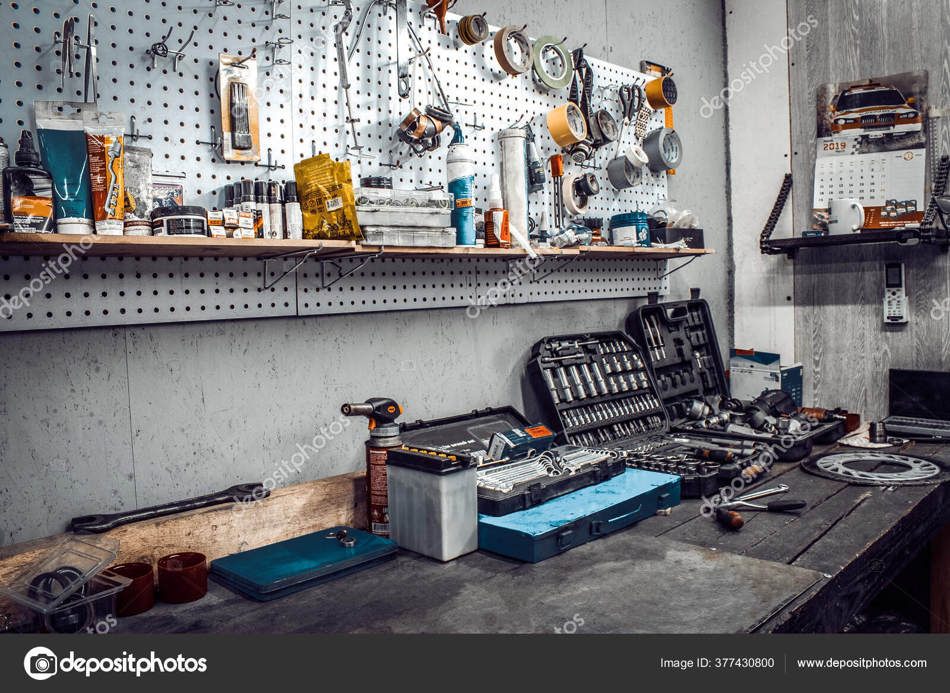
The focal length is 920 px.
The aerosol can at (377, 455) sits 161 cm from the camera.
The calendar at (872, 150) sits 249 cm from the camera.
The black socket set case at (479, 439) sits 184 cm from the camera.
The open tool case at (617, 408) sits 213 cm from the camera.
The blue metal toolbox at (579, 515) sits 155 cm from the camera.
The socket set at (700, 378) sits 243 cm from the camera.
